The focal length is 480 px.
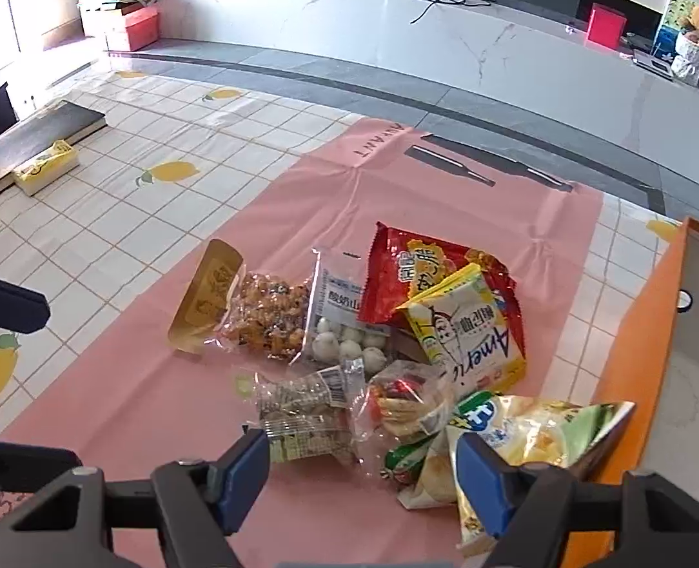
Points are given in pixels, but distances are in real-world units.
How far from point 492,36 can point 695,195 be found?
859mm

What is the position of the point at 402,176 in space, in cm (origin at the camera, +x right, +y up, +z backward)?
(5.2, 10.6, -46.7)

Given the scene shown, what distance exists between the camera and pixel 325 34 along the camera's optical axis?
1.660 m

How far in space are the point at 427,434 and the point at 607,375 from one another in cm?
14.7

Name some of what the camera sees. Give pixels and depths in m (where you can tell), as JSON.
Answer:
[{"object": "box", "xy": [629, 357]}, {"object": "small yellow pack", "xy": [46, 167], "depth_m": 0.450}, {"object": "chip bag", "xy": [538, 420], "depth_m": 0.221}]

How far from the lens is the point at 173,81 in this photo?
2.098 ft

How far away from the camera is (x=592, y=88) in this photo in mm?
1364

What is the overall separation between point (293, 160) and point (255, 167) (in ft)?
0.128

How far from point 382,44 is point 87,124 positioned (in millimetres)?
1335

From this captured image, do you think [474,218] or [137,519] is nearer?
[137,519]

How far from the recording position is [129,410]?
0.285 m

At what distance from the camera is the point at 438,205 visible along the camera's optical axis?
437 millimetres

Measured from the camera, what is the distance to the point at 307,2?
1.596 meters

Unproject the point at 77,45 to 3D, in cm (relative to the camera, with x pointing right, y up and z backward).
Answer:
(-144.0, 129.8, -205.0)

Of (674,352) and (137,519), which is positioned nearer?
(137,519)

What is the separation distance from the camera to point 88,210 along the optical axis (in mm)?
427

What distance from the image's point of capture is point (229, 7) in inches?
67.95

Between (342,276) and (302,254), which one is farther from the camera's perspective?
(302,254)
